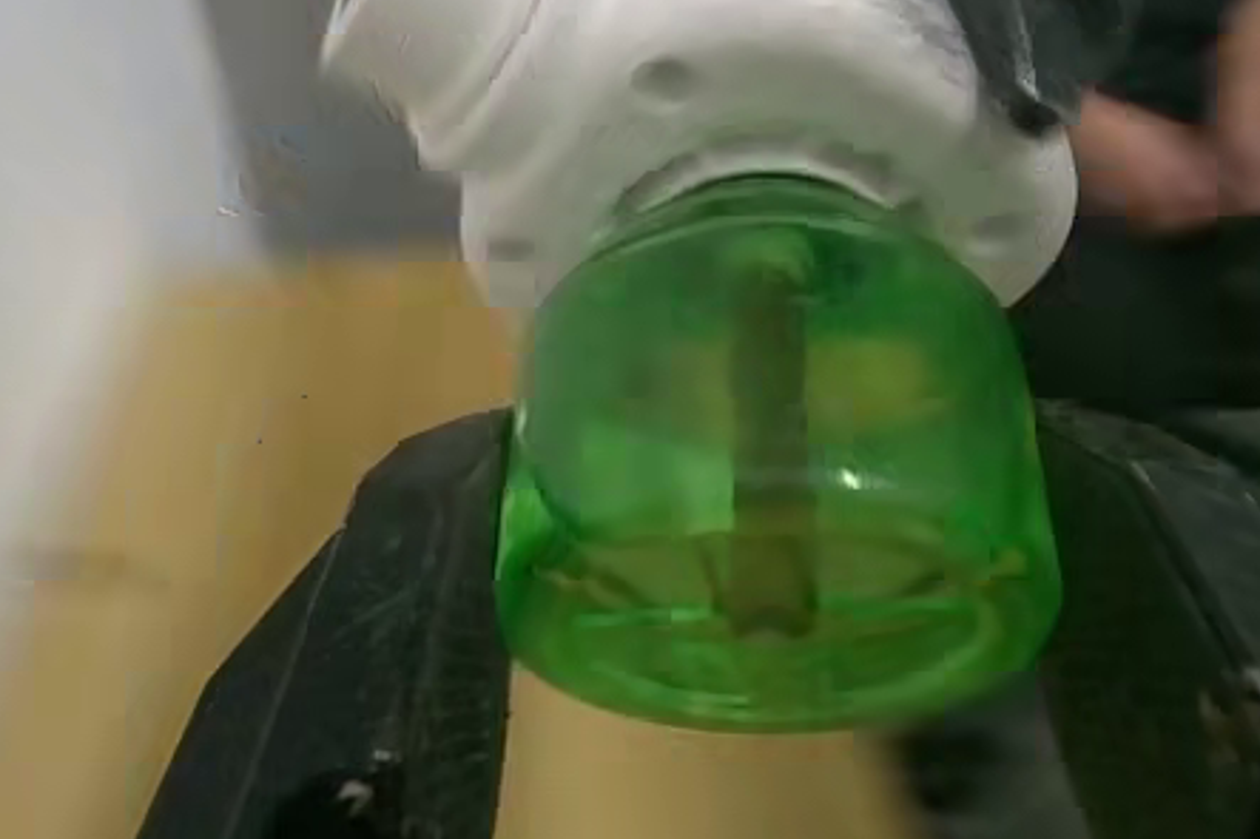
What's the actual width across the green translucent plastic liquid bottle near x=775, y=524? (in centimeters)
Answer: About 3.9 cm, judging by the image.
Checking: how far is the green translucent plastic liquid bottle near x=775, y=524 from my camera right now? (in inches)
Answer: It's roughly 2.9 in from the lens.
